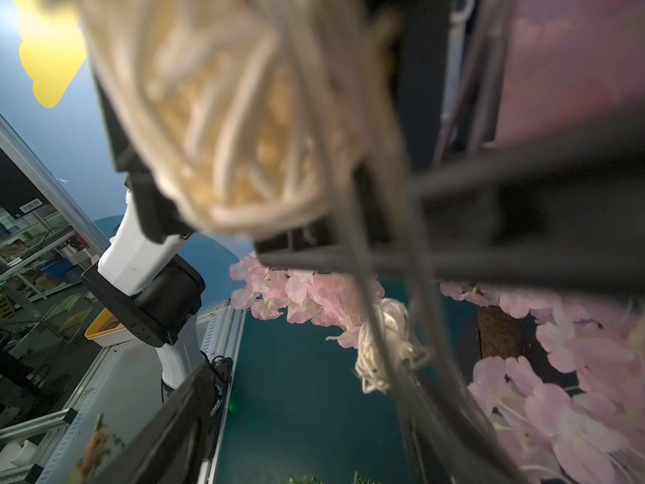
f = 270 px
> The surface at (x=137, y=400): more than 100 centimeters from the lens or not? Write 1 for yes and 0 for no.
0
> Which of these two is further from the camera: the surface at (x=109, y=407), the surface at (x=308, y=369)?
the surface at (x=109, y=407)
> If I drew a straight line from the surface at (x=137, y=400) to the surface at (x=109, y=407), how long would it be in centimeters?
about 9.8 centimeters
